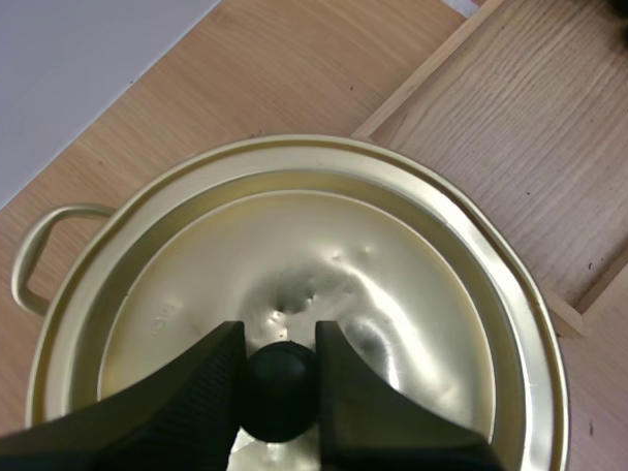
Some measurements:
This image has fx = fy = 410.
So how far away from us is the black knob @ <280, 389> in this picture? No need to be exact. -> 0.11m
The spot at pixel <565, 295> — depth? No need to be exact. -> 0.21m
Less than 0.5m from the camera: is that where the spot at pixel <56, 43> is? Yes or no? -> Yes
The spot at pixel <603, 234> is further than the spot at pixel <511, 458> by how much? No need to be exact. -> 0.10m
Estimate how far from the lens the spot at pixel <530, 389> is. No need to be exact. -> 0.12m
